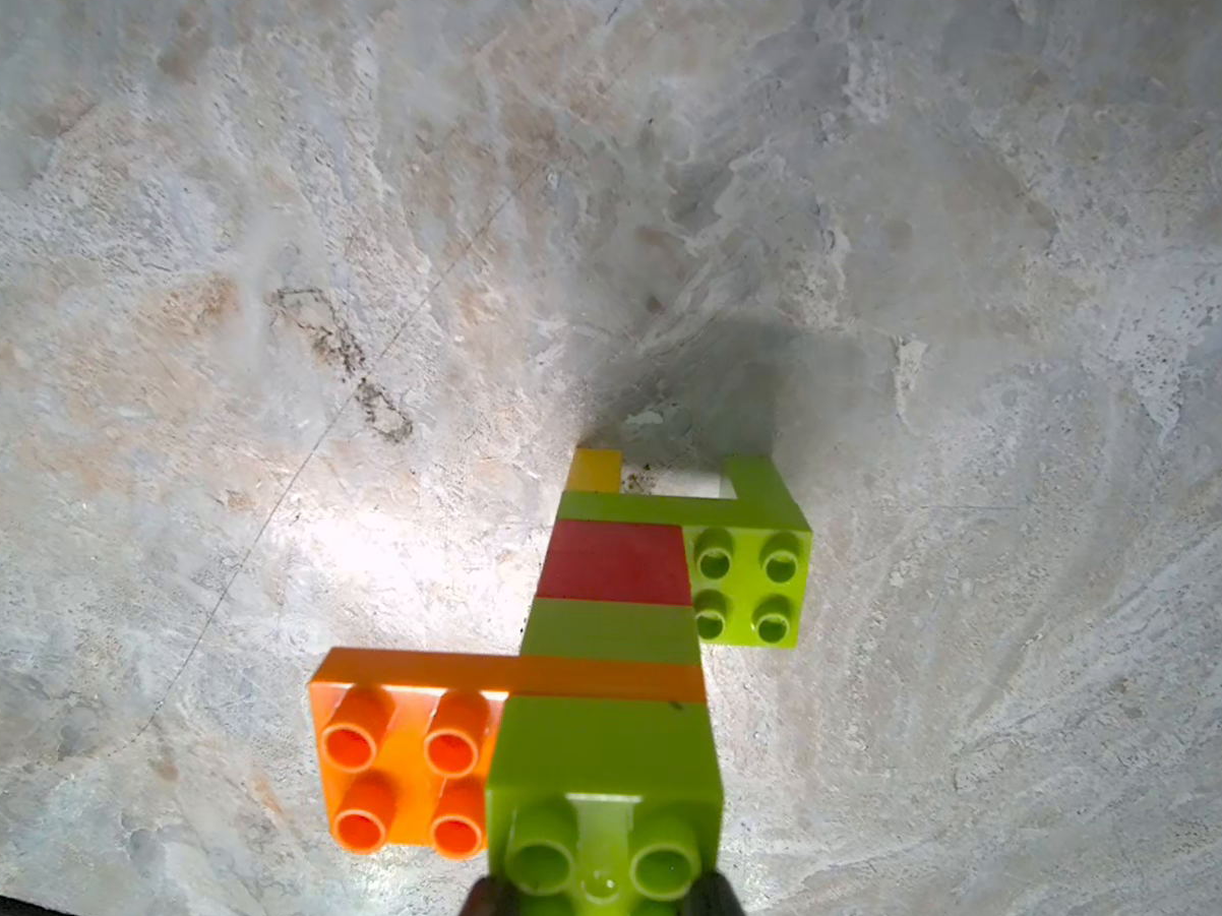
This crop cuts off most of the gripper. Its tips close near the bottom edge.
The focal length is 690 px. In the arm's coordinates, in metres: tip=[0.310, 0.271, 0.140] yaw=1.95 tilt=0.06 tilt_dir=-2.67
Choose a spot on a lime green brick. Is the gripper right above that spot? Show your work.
Lime green brick: pixel (607, 798)
Spot straight below the gripper: (592, 914)
Offset right in the image ≈ 0.002 m
Offset up in the image ≈ 0.021 m
Image right, in the arm's axes = (cos(yaw), sin(yaw)) = (cos(1.95), sin(1.95)) = (-0.370, 0.929)
Image up, in the arm's axes = (-sin(yaw), cos(yaw)) = (-0.929, -0.370)
Move = offset right * image right + offset up * image up = 0.002 * (-0.370, 0.929) + 0.021 * (-0.929, -0.370) = (-0.020, -0.006) m
Goal = tip + move = (0.310, 0.271) + (-0.020, -0.006) = (0.290, 0.265) m
Distance to move = sqrt((-0.020)^2 + (-0.006)^2) = 0.021 m
Lined up (within 0.02 m)? 0.021 >= 0.02, so no
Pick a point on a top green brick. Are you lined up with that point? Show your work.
Top green brick: pixel (749, 540)
Spot straight below the gripper: (592, 914)
Offset right in the image ≈ 0.039 m
Offset up in the image ≈ 0.014 m
Image right, in the arm's axes = (cos(yaw), sin(yaw)) = (cos(1.95), sin(1.95)) = (-0.370, 0.929)
Image up, in the arm's axes = (-sin(yaw), cos(yaw)) = (-0.929, -0.370)
Move = offset right * image right + offset up * image up = 0.039 * (-0.370, 0.929) + 0.014 * (-0.929, -0.370) = (-0.027, 0.031) m
Goal = tip + move = (0.310, 0.271) + (-0.027, 0.031) = (0.283, 0.302) m
Distance to move = sqrt((-0.027)^2 + 0.031^2) = 0.041 m
Lined up (within 0.02 m)? 0.041 >= 0.02, so no
